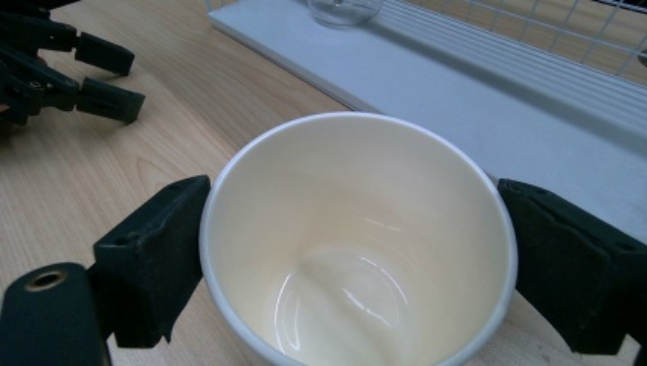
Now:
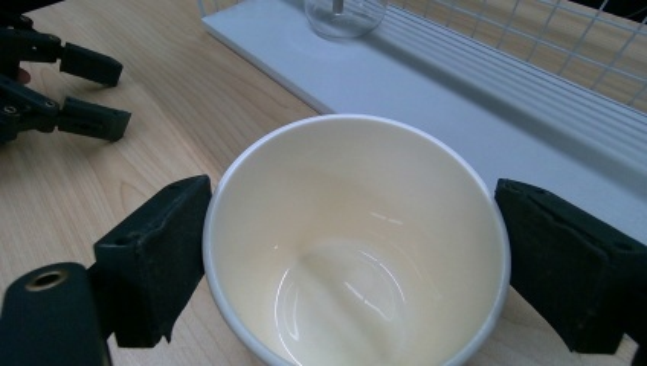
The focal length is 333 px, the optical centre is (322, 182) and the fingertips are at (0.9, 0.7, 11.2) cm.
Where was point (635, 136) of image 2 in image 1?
[626, 99]
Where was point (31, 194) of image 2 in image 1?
[50, 171]
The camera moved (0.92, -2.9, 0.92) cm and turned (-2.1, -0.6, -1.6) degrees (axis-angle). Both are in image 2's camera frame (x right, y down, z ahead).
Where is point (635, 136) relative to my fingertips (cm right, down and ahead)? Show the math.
Match in image 1: (626, 99)
Lens distortion: small
Without the rotation = (626, 99) rotated by (2.1, 0.6, 1.6) degrees = (638, 94)
Shift in y = 94 − 136 = -42 px
Pixels from centre = 94 − 182 = -88 px
Depth = (focal length × move down − pixels from centre × move ahead) ÷ shift = (333 × (-2.9) − (-88) × 0.92) ÷ (-42) = (-965.7 − (-80.96)) ÷ (-42) = -884.74 ÷ (-42) = 21.1 cm
Right of the camera ≈ 20.0 cm
Down from the camera ≈ -3.0 cm
Offset = (right, down, depth) − fingertips = (20.0, -3.0, 21.1) − (0.9, 0.7, 11.2) = (19.1, -3.7, 9.9) cm
Between the fingers? no
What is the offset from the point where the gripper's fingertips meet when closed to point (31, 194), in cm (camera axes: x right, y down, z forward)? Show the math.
Match in image 1: (50, 171)
Lens distortion: small
Without the rotation = (50, 171) rotated by (2.1, 0.6, 1.6) degrees = (56, 151)
Shift in y = 151 − 194 = -43 px
Pixels from centre = 151 − 182 = -31 px
Depth = (focal length × move down − pixels from centre × move ahead) ÷ shift = (333 × (-2.9) − (-31) × 0.92) ÷ (-43) = (-965.7 − (-28.52)) ÷ (-43) = -937.18 ÷ (-43) = 21.8 cm
Right of the camera ≈ -19.3 cm
Down from the camera ≈ 0.8 cm
Offset = (right, down, depth) − fingertips = (-19.3, 0.8, 21.8) − (0.9, 0.7, 11.2) = (-20.2, 0.1, 10.6) cm
Between the fingers? no
